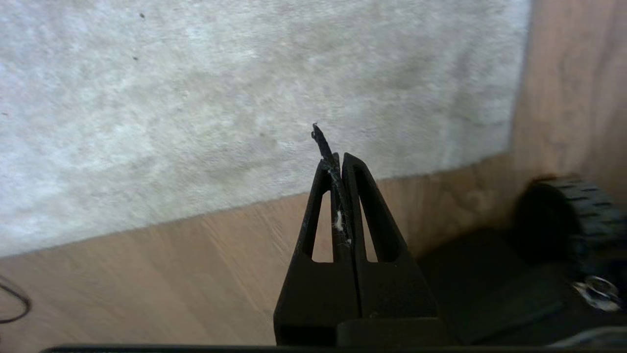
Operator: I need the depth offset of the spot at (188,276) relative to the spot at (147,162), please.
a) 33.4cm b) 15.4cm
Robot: b
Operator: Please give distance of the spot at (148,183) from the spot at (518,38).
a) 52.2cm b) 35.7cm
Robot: a
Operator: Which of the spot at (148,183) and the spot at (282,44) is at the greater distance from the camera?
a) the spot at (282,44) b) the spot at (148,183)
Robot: b
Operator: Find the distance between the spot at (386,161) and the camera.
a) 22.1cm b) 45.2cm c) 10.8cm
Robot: b
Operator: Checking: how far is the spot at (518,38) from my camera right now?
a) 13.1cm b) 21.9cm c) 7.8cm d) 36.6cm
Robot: d
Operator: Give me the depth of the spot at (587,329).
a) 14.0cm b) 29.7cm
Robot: b
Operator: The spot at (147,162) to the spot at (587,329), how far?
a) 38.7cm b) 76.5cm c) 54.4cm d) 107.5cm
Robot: c
